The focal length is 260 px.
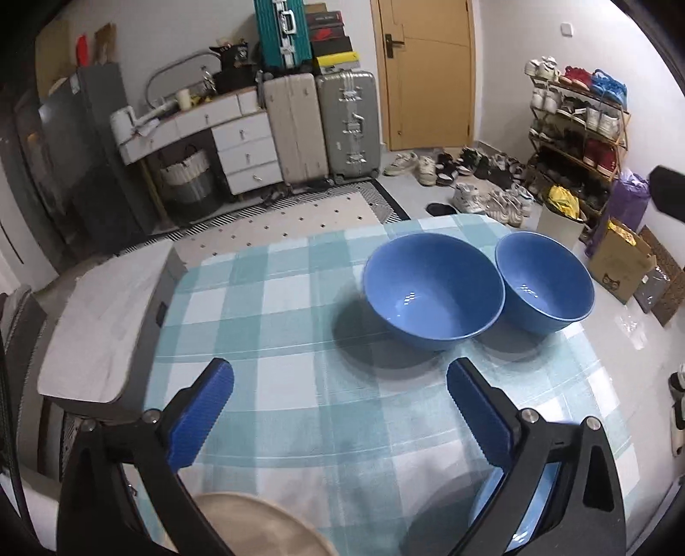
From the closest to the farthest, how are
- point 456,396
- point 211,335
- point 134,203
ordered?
point 456,396 → point 211,335 → point 134,203

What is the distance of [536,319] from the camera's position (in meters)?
0.24

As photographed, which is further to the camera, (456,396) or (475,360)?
(475,360)

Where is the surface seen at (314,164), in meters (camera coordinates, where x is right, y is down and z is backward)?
(-0.162, -0.747, -1.523)

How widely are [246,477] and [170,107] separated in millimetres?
1747

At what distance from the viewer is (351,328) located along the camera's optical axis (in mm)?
354

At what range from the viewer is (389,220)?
128.2cm

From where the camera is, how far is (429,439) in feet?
0.78

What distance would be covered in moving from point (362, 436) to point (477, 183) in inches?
70.31

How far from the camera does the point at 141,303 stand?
1.829 feet

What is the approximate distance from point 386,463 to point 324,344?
172 millimetres

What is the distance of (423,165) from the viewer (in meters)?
1.54

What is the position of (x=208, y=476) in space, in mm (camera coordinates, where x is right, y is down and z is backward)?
(-155, 226, -219)

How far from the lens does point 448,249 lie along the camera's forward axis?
0.34m

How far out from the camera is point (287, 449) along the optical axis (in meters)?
0.25

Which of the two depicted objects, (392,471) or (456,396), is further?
(392,471)

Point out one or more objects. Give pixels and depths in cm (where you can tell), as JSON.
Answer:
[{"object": "low white bench", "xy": [107, 325]}, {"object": "checked tablecloth", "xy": [274, 300], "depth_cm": 40.4}, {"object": "beige plate", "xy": [257, 526]}, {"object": "blue dish", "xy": [527, 513]}]

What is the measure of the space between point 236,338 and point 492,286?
0.35 metres
